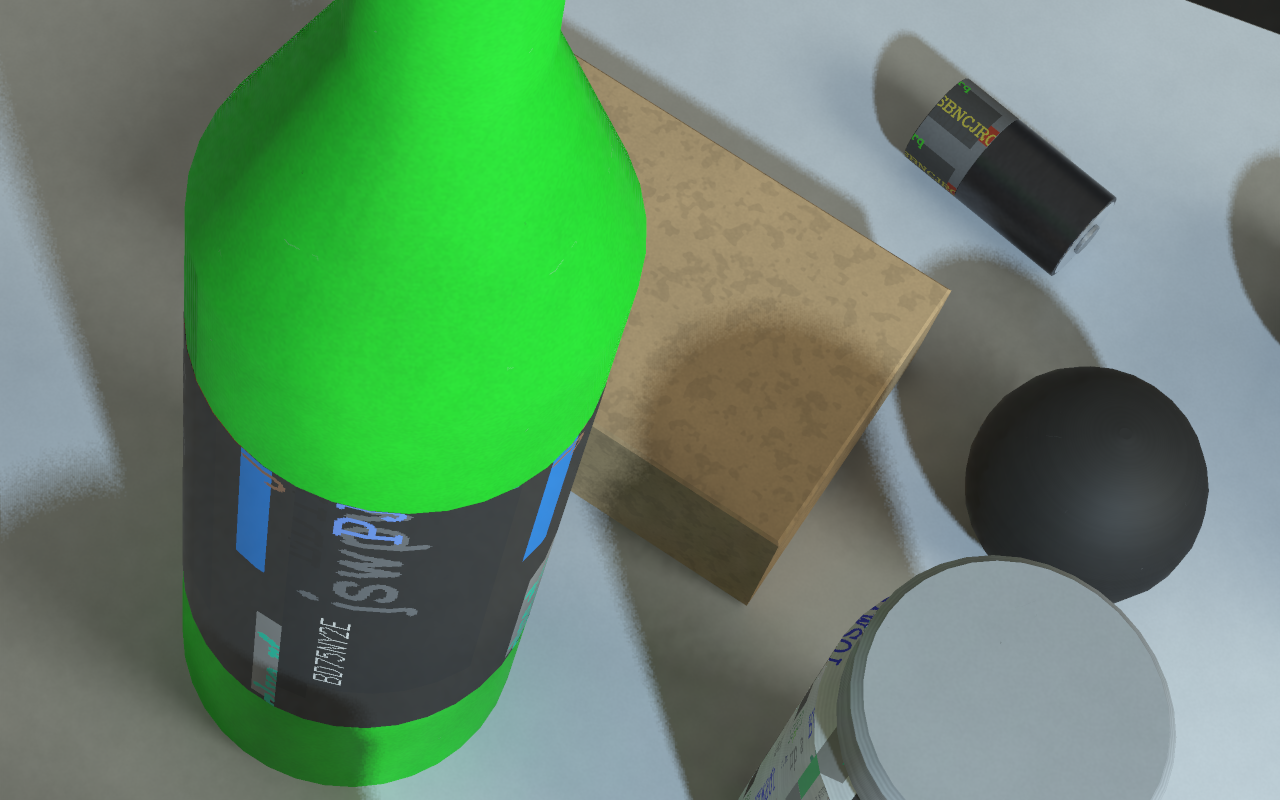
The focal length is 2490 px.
Is the distance from the camera to the spot at pixel (111, 281) smaller than the distance from the camera to the spot at pixel (230, 186)? Return JSON. -> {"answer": false}
how much further back is the battery at pixel (1009, 176) compared to the spot at pixel (332, 754)
Use centimeters. Round it. Return JSON. -> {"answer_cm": 10}
How far is the ball at pixel (1089, 479) from where the picture was taken (centimeters)? Round it. Return JSON. -> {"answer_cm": 56}
